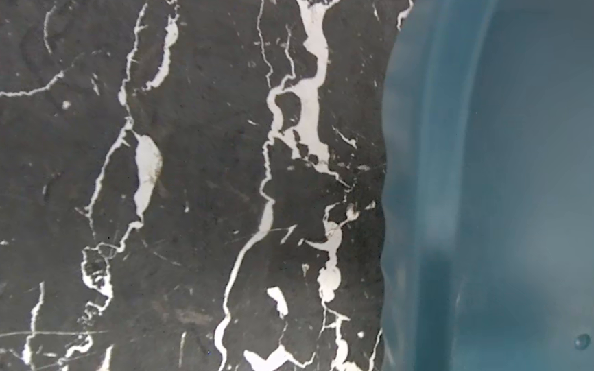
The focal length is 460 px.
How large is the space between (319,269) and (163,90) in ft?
0.271

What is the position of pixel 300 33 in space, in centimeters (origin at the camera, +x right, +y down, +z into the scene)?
(0.3, -5.5, 18.7)

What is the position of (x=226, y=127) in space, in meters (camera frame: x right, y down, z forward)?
(-0.023, -0.020, 0.186)

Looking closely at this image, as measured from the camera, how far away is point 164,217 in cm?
18.4

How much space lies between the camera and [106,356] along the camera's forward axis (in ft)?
0.596

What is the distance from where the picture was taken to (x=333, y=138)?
0.599ft

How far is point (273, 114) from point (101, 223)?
0.224ft

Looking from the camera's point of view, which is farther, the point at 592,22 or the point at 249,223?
the point at 249,223

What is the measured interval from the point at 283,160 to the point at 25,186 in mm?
84

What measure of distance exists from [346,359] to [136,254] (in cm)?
8.2

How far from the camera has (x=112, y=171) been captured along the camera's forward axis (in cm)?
18.7

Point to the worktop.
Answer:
(66,227)

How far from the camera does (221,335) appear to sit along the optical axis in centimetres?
17.9

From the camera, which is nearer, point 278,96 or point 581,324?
point 581,324

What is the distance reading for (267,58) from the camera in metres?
0.187

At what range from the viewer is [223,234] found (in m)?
0.182

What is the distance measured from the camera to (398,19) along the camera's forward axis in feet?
0.608

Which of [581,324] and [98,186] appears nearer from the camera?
[581,324]
